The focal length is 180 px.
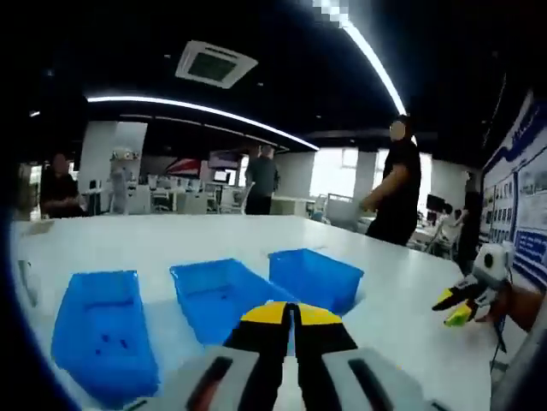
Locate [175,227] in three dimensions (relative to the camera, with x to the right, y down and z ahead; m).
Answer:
(-0.427, 0.019, 0.601)

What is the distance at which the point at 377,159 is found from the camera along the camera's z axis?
4.325m

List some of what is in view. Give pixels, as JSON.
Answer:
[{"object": "air-conditioning vent", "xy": [213, 64]}]

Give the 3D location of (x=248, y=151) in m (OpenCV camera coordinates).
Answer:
(-1.240, -2.288, 5.460)

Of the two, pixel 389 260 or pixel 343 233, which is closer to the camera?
pixel 389 260

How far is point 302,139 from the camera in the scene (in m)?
4.761

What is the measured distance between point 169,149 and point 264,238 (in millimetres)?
4992

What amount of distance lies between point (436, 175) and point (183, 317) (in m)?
4.930

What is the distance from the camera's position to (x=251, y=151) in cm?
549.5

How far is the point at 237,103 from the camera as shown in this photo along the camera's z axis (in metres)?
2.900

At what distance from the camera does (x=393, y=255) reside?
2.114 feet

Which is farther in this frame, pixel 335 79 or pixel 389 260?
pixel 335 79

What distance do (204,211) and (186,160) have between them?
2540mm

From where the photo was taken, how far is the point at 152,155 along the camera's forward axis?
11.785 feet

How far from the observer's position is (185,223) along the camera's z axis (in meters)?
0.672

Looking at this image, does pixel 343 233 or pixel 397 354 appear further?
pixel 343 233

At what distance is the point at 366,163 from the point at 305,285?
5109 millimetres

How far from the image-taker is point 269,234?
0.732 meters
